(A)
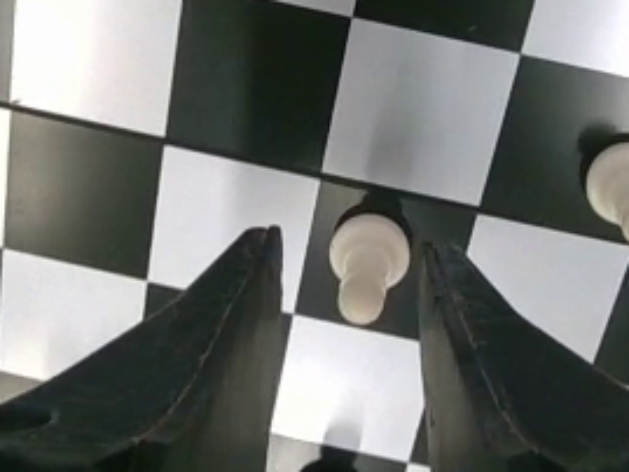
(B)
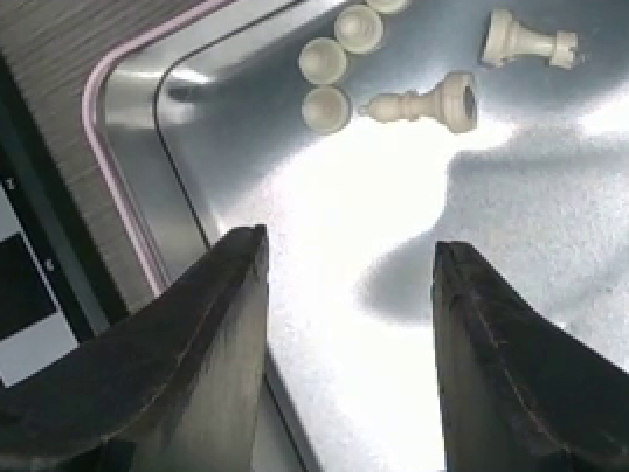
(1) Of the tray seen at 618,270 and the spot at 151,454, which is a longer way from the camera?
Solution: The tray seen at 618,270.
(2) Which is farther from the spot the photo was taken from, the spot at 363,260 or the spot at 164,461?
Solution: The spot at 363,260.
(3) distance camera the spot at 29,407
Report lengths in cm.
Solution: 8.1 cm.
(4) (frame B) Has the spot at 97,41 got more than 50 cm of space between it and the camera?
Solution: Nope.
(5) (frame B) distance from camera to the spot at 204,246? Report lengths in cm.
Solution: 32.0 cm.
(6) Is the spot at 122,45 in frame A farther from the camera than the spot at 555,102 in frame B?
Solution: Nope.
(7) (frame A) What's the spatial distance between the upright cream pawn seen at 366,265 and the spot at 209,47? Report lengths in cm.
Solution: 5.0 cm.
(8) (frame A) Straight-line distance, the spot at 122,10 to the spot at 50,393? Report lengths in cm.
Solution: 10.2 cm.
